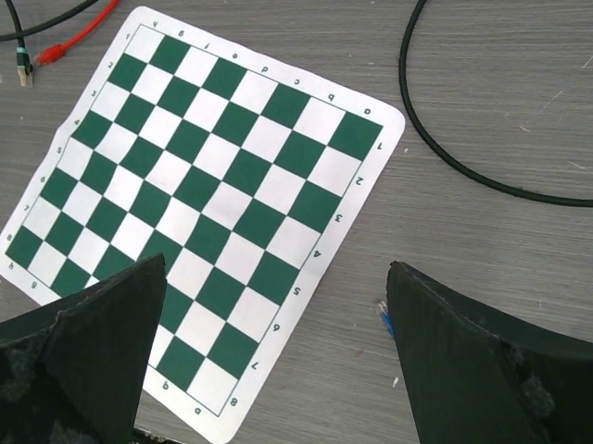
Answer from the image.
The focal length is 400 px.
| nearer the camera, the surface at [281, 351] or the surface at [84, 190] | the surface at [281, 351] |
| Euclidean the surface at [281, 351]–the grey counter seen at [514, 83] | 30.4 cm |
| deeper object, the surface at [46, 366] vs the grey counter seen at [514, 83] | the grey counter seen at [514, 83] |
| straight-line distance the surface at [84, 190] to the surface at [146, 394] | 21.9 cm |
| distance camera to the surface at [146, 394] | 36.4 cm |
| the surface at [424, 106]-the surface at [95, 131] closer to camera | the surface at [424, 106] |
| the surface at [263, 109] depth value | 38.9 cm |
